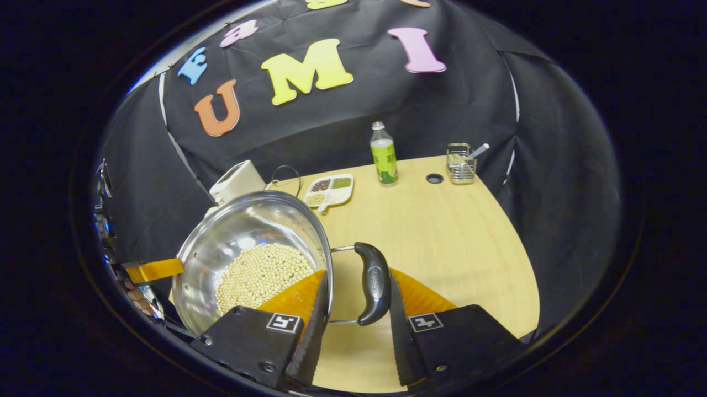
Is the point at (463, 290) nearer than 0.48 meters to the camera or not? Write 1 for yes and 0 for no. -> 1
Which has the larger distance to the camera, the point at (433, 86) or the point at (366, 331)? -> The point at (433, 86).
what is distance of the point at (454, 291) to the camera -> 0.242 meters.
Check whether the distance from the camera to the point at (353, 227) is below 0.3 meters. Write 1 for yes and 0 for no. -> 0
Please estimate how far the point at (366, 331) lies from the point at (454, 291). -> 0.173 meters.
